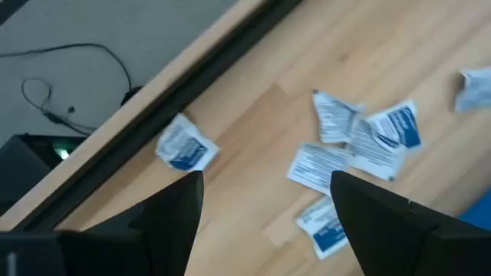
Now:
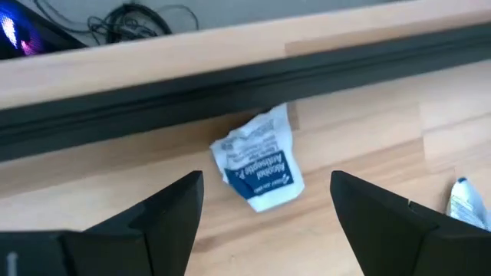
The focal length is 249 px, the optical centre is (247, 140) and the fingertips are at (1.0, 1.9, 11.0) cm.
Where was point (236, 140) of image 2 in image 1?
[164, 144]
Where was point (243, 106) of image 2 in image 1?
[161, 126]
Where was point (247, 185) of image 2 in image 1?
[184, 163]
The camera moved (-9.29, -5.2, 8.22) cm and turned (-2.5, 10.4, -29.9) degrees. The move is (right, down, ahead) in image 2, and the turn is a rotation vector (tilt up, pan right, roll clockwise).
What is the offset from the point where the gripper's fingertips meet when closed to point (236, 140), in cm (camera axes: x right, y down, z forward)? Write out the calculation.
Match in image 1: (164, 144)
Lens distortion: small
With the camera's turn undone = (164, 144) rotated by (2.5, -10.4, 29.9) degrees = (125, 76)
Shift in x = 125 - 236 = -111 px
Pixels from centre = 125 - 247 = -122 px
Depth = (focal length * move right - pixels from centre * move ahead) / shift = (249 * (-9.29) - (-122) * 8.22) / (-111) = (-2313.21 - (-1002.84)) / (-111) = -1310.37 / (-111) = 11.8 cm
Right of the camera = (x - centre x) * depth / focal length = (236 - 247) * 11.8 / 249 = -0.5 cm
Down from the camera = (y - centre y) * depth / focal length = (140 - 140) * 11.8 / 249 = 0.0 cm
From the fingertips = (right, down, depth) - fingertips = (-0.5, 0.0, 11.8) - (1.0, 1.9, 11.0) = (-1.5, -1.9, 0.8) cm
Between the fingers? maybe
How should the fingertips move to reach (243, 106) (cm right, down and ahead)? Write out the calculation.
Match in image 1: (161, 126)
Lens distortion: small
With the camera's turn undone = (161, 126) rotated by (2.5, -10.4, 29.9) degrees = (131, 57)
Shift in x = 131 - 243 = -112 px
Pixels from centre = 131 - 247 = -116 px
Depth = (focal length * move right - pixels from centre * move ahead) / shift = (249 * (-9.29) - (-116) * 8.22) / (-112) = (-2313.21 - (-953.52)) / (-112) = -1359.69 / (-112) = 12.1 cm
Right of the camera = (x - centre x) * depth / focal length = (243 - 247) * 12.1 / 249 = -0.2 cm
Down from the camera = (y - centre y) * depth / focal length = (106 - 140) * 12.1 / 249 = -1.7 cm
From the fingertips = (right, down, depth) - fingertips = (-0.2, -1.7, 12.1) - (1.0, 1.9, 11.0) = (-1.2, -3.6, 1.1) cm
Between the fingers? no
